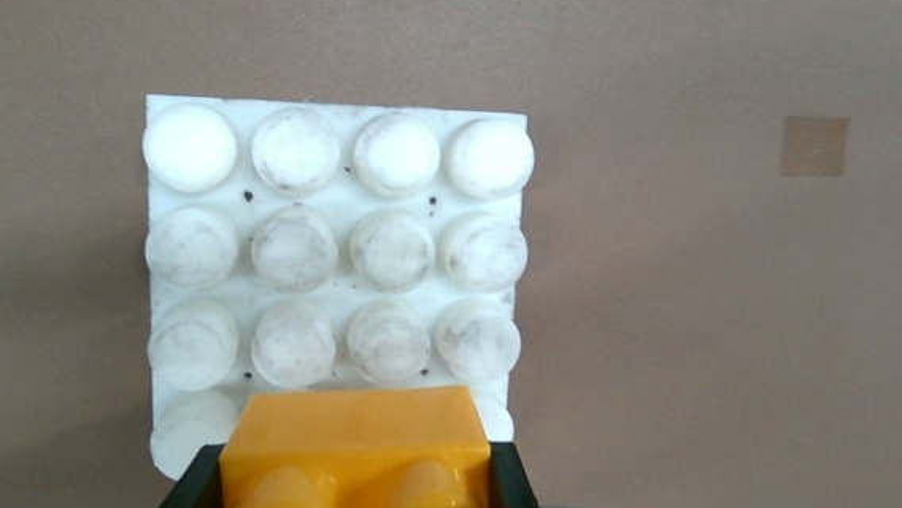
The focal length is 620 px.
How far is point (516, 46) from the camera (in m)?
0.219
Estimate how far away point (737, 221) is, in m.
0.245
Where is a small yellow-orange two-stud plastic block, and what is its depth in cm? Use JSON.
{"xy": [342, 483], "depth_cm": 13.8}
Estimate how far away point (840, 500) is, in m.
0.276
